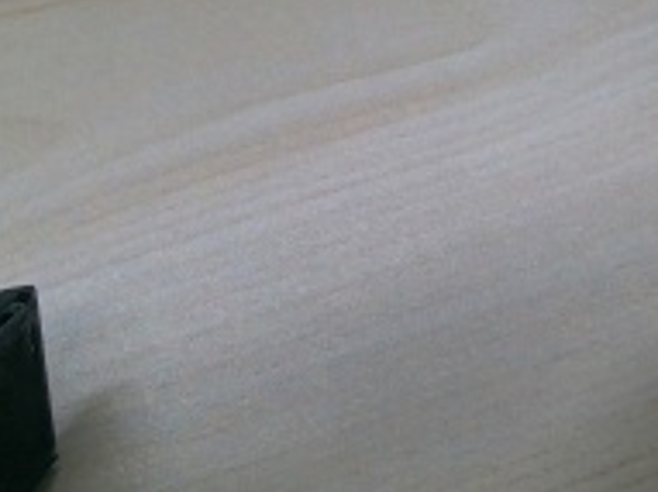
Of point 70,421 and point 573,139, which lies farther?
point 573,139

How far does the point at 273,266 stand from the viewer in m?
0.112

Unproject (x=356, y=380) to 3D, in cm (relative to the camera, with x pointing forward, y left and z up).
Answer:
(10.3, -0.4, -1.9)

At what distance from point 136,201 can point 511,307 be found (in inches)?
2.35

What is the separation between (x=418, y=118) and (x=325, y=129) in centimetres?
1.6

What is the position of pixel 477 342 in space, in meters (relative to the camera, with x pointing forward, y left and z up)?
(0.106, -0.021, -0.014)

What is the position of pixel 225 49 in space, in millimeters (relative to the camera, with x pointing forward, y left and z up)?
(133, 18, 34)

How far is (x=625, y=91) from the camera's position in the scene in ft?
0.421

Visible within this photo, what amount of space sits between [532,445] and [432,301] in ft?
0.081

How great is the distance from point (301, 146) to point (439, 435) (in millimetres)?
52

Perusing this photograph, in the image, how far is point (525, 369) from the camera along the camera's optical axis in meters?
0.104

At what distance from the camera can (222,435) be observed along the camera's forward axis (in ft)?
0.325

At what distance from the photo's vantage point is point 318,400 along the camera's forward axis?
101mm

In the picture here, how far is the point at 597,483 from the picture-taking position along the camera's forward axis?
0.314 ft

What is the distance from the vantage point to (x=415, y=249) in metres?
0.113

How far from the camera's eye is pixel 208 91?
0.129m

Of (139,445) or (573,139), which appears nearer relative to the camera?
(139,445)

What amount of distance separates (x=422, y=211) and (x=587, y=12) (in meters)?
0.053

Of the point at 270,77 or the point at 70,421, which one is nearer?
the point at 70,421

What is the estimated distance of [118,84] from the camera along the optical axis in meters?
0.129

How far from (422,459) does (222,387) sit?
2.9 cm
